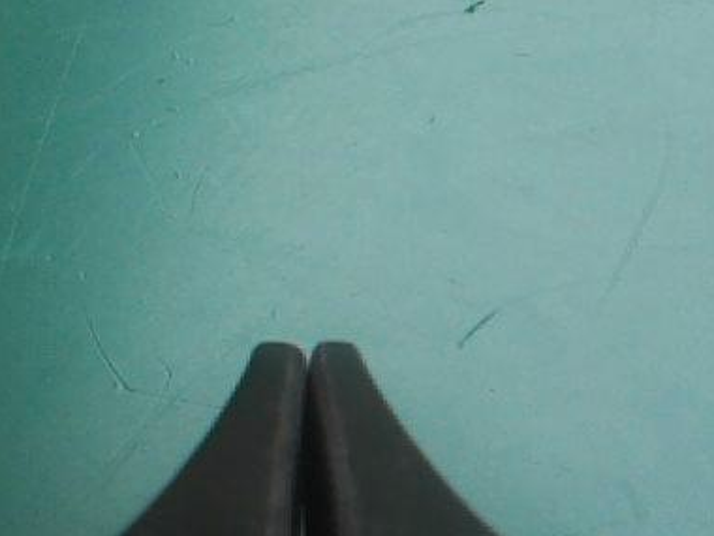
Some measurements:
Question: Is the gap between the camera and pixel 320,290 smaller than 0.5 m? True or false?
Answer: True

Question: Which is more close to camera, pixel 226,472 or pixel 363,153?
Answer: Pixel 226,472

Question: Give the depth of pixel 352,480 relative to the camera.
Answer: 0.088 m

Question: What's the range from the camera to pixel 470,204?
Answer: 0.215 m

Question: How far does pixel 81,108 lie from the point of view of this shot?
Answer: 0.215 m

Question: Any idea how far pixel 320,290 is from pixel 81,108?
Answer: 0.072 m

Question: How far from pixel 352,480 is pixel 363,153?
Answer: 0.136 m

